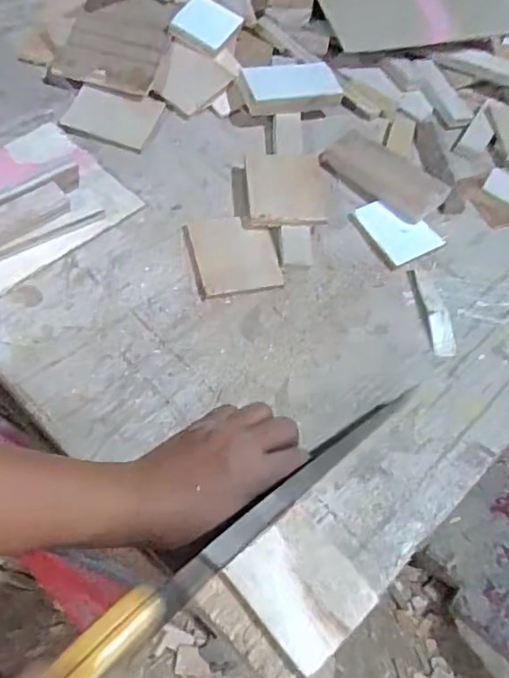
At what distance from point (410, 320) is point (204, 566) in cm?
28.2

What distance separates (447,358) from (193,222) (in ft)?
0.839

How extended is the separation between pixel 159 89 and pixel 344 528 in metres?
0.467

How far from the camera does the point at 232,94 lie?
63.5 centimetres

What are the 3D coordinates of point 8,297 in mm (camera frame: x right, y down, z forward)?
(-201, -33, 464)

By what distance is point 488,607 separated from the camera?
980 mm

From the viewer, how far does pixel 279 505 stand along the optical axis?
40.7cm

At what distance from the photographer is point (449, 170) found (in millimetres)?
652

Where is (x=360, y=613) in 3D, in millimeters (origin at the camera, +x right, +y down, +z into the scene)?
(70, 182, 380)

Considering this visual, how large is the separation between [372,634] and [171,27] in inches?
39.05

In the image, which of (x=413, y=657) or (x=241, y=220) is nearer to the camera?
(x=241, y=220)

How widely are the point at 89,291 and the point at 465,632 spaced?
0.870m

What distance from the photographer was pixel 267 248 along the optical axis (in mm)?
536

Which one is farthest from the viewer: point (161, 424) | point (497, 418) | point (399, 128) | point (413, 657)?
point (413, 657)

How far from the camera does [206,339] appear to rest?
47.8 cm

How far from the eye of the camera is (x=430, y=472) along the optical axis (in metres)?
0.453

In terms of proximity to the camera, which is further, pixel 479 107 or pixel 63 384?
pixel 479 107

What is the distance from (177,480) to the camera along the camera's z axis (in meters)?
0.361

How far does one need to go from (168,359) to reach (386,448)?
18.5 centimetres

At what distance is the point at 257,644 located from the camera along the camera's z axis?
364 mm

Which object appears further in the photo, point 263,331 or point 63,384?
point 263,331

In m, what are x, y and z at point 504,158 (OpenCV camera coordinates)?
(0.268, -0.192, 0.663)

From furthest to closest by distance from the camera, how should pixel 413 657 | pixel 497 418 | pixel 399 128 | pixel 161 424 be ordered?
pixel 413 657, pixel 399 128, pixel 497 418, pixel 161 424
